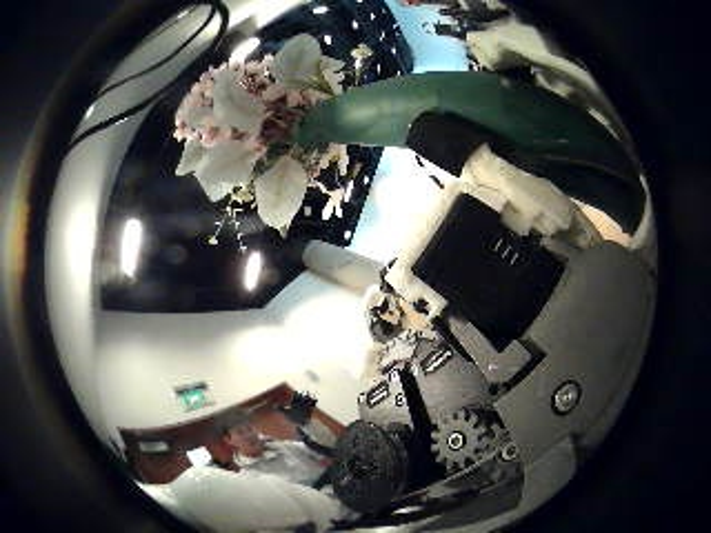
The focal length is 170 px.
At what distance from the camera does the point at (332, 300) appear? Approximately 276.8cm.
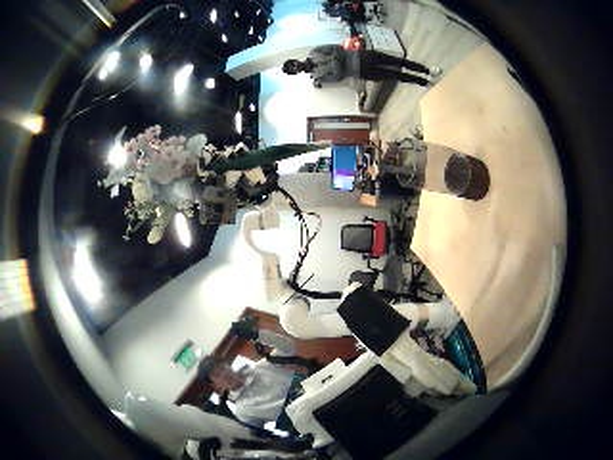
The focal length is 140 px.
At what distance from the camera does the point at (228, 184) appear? Approximately 26.3cm.
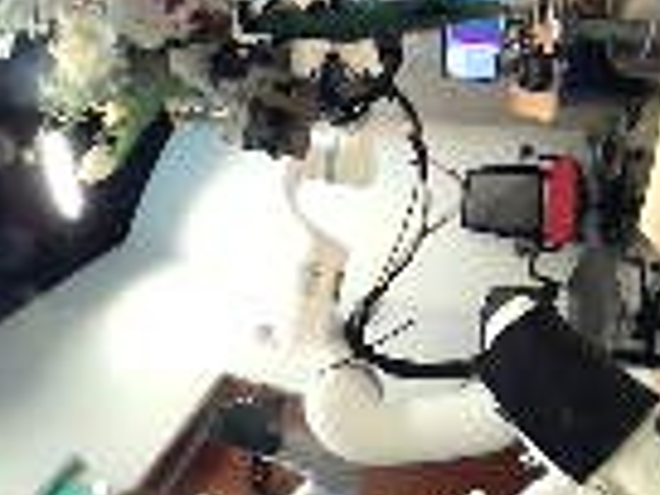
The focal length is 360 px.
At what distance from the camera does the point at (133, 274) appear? Approximately 241.7cm.
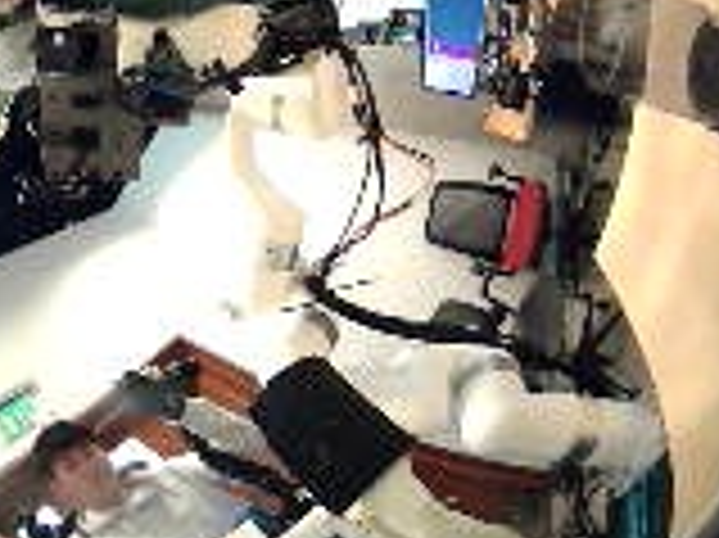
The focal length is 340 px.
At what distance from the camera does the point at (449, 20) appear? Approximately 155.5cm.
